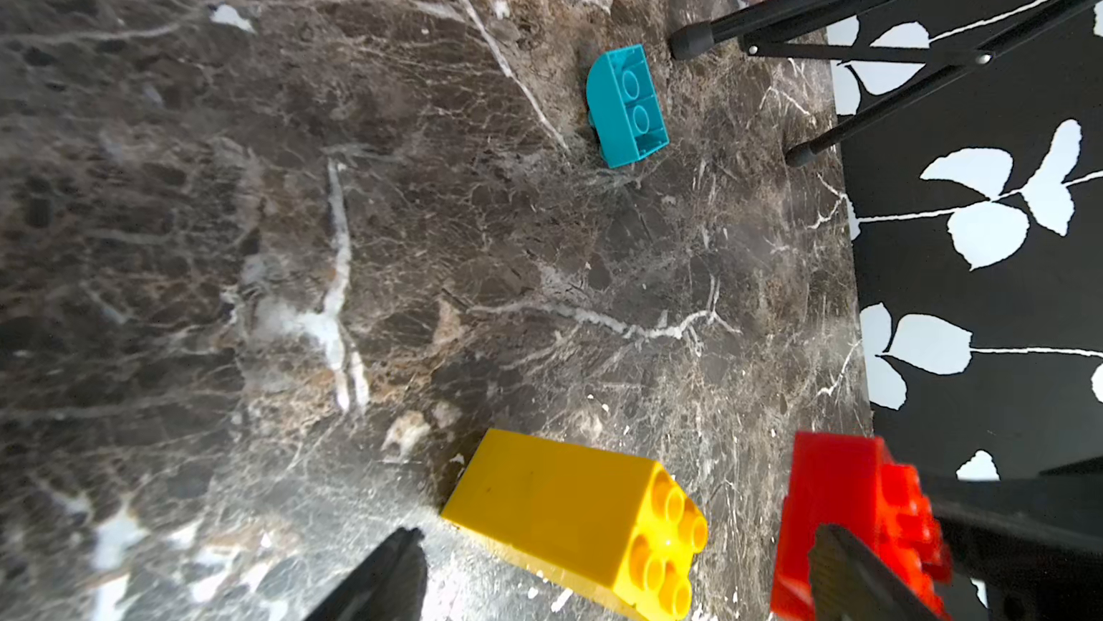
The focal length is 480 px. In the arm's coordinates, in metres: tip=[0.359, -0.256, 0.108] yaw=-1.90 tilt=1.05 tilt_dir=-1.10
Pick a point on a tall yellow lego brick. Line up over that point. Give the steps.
Tall yellow lego brick: pixel (582, 514)
Where the gripper would land: (390, 485)
Error right in the picture ≈ 0.024 m
Error up in the picture ≈ -0.003 m
Picture right, in the arm's axes = (cos(yaw), sin(yaw)) = (cos(-1.90), sin(-1.90)) = (-0.323, -0.946)
Picture up, in the arm's axes = (-sin(yaw), cos(yaw)) = (0.946, -0.323)
Move = error right × picture right + error up × picture up = 0.024 × (-0.323, -0.946) + (-0.003) × (0.946, -0.323) = (-0.011, -0.022) m
Goal = tip + move = (0.359, -0.256) + (-0.011, -0.022) = (0.348, -0.278) m
Length of the move = √((-0.011)² + (-0.022)²) = 0.025 m
Already lined up (within 0.02 m)? 0.025 ≥ 0.02, so no
